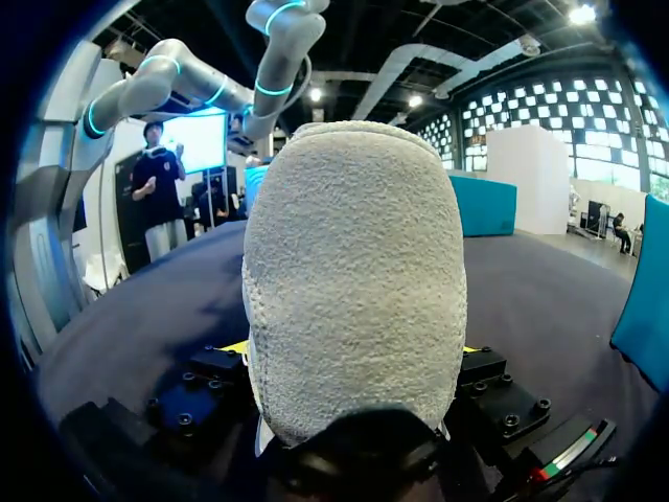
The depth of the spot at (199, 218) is 2951 millimetres.
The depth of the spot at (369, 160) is 61 millimetres.
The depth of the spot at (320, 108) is 5738 millimetres.
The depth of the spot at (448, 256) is 64 millimetres.
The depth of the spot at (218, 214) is 3382 millimetres.
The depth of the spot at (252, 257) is 63 millimetres.
